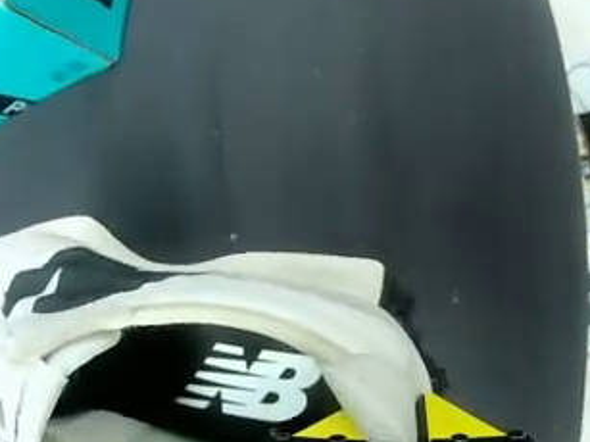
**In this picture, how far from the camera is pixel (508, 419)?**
264 millimeters.

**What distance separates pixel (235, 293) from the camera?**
106 millimeters.

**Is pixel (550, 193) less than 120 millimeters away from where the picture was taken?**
Nope.

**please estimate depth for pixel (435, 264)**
281 millimeters.

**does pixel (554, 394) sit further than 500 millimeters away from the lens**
Nope.

